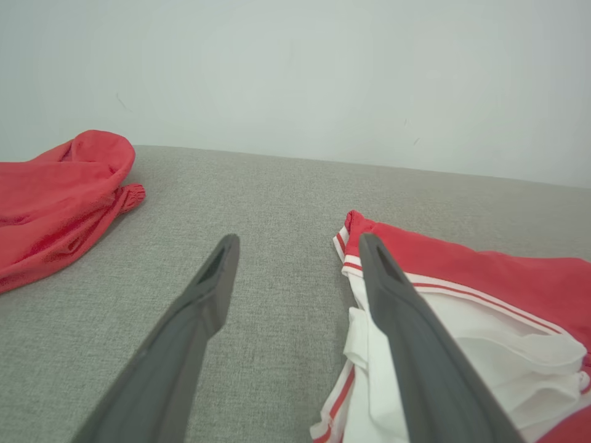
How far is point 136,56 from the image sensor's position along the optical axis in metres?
0.538

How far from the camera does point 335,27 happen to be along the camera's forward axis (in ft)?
1.708

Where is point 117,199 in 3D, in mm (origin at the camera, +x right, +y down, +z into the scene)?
(-165, -21, 275)

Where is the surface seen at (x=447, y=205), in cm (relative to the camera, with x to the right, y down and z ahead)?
(18.0, -1.9, 35.4)

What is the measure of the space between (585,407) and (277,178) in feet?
1.084

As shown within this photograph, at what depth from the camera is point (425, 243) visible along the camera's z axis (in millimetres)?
247

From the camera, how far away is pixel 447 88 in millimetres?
571

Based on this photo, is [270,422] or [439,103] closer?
[270,422]

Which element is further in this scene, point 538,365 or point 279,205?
point 279,205

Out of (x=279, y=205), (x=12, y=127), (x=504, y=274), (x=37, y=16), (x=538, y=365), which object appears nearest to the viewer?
(x=538, y=365)

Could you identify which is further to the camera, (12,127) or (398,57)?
(12,127)

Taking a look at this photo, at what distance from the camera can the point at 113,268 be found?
0.228m

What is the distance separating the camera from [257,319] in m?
0.203

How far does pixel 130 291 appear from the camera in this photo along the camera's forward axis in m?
0.213

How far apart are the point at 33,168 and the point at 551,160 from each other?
888mm

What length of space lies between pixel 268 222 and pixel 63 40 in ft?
1.829

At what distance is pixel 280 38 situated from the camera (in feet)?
1.732

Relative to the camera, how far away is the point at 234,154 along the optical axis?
444 mm

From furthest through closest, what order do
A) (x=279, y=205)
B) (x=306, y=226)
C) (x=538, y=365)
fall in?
1. (x=279, y=205)
2. (x=306, y=226)
3. (x=538, y=365)

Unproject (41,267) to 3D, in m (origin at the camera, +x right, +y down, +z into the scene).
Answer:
(-0.184, 0.033, 0.208)

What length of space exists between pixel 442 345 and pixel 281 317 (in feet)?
0.496

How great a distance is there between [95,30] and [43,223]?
47.7 centimetres

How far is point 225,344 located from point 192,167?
0.266 metres
